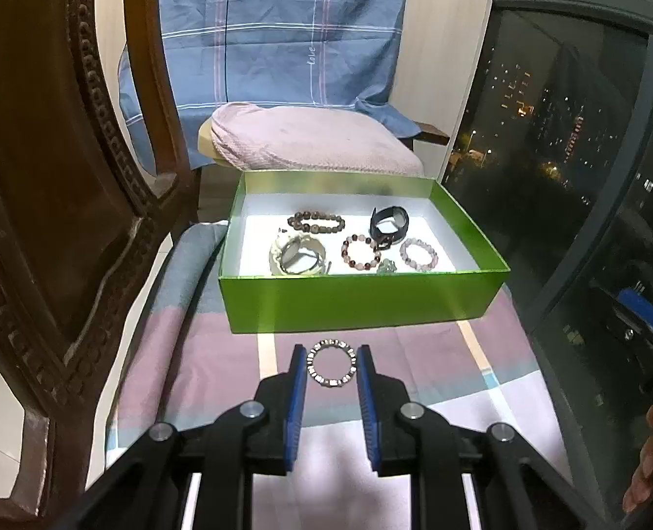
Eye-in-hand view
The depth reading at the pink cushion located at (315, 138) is 47.0 centimeters.
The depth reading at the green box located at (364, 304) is 26.2 centimeters.
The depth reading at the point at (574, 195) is 61.8 centimeters.
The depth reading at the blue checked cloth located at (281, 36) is 76.4 centimeters.
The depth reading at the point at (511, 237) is 90.2 centimeters.
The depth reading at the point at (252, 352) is 25.4 centimeters.
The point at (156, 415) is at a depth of 17.2 centimeters.
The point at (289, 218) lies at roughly 40.6 centimeters from the camera.
